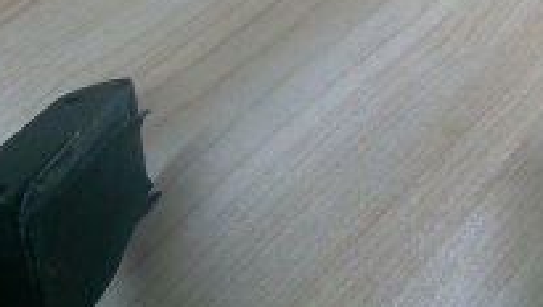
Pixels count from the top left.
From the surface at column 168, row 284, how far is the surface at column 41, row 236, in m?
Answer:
Straight line: 0.038m.
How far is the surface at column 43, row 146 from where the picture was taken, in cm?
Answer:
It's about 7.3cm away.
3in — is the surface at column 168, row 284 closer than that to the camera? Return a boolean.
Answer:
False
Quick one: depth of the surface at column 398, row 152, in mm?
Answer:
Somewhere near 105mm.
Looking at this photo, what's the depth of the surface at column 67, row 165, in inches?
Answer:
I'd say 2.9in.
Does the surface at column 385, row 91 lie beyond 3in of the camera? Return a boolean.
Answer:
True
